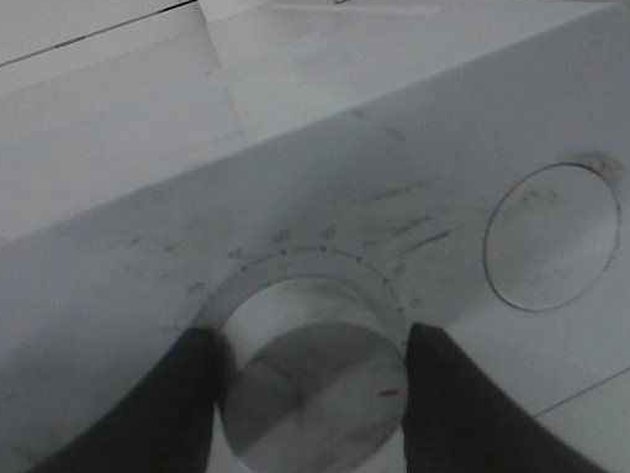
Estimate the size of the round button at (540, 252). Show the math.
Real span ≈ 3.5 cm
Edge pixels: (506, 302), (596, 173)
Apparent span = sqrt((596 - 506)^2 + (302 - 173)^2) = 157 px
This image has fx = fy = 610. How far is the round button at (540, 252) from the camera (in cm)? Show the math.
Depth = focal length * real span / apparent span = 610 * 3.5 / 157 = 13.6 cm
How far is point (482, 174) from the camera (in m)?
0.130
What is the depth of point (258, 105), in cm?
14.0
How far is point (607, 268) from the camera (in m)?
0.148
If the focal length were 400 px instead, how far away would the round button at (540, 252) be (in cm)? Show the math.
Depth = focal length * real span / apparent span = 400 * 3.5 / 157 = 8.9 cm
